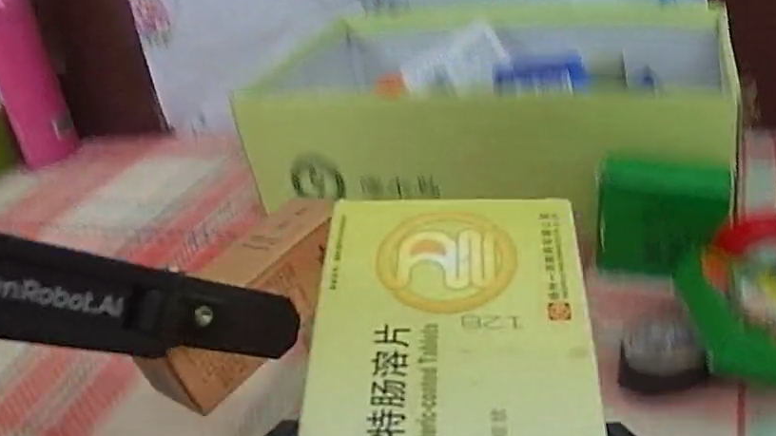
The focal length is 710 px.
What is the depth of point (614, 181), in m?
0.318
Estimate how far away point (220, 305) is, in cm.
14.2
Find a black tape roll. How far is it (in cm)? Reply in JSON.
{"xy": [666, 362], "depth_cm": 27.4}
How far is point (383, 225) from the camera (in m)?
0.163
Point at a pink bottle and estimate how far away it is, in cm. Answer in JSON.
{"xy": [24, 86], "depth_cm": 59.5}
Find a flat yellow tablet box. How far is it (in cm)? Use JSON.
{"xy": [452, 400], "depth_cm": 13.1}
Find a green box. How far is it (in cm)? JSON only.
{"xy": [661, 210], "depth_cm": 31.8}
